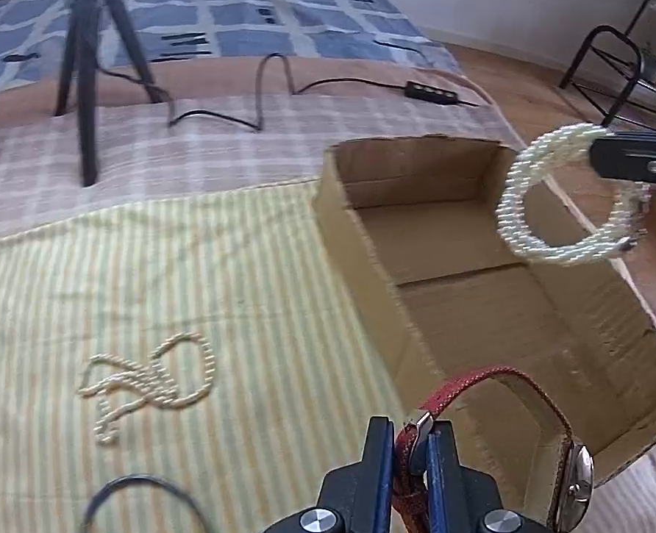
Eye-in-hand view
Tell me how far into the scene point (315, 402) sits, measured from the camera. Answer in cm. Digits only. 24.6
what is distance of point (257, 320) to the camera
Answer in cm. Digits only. 27.6
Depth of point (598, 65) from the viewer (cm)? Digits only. 177.0
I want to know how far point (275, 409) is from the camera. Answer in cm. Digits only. 23.9
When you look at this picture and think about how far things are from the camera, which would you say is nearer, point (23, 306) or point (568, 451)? point (568, 451)
